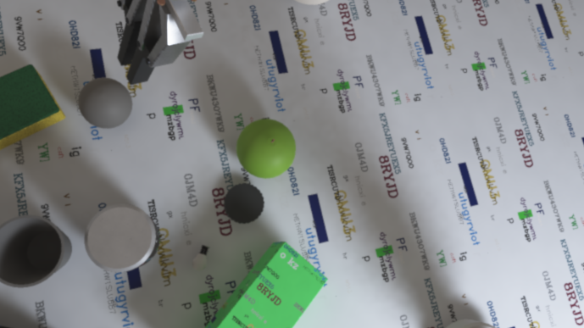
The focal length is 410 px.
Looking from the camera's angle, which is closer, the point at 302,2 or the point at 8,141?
the point at 8,141

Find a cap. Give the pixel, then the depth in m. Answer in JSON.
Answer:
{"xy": [243, 203], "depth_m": 0.580}

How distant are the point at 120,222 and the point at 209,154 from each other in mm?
183

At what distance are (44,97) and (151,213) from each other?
202 mm

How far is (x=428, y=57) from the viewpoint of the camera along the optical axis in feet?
2.393

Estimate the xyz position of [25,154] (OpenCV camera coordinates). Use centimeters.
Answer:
(-35.3, -1.2, 53.2)

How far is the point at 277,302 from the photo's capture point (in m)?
0.510

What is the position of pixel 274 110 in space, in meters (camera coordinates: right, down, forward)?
(-0.028, -0.082, 0.635)

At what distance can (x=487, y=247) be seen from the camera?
2.244ft

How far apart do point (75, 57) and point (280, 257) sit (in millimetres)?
400

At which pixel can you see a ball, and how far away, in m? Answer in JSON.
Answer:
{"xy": [105, 102], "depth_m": 0.509}

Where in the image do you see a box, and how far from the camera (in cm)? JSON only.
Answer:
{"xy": [254, 318], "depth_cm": 49.9}

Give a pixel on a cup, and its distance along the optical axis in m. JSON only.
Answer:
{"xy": [27, 251], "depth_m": 0.507}

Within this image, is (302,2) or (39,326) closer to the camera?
(39,326)

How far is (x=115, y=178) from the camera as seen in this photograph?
55.5 centimetres

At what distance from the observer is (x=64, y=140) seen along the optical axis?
548 millimetres

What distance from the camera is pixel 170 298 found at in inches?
21.40

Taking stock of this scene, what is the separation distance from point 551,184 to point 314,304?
47.3cm

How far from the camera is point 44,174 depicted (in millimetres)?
533

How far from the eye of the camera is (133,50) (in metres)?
0.337
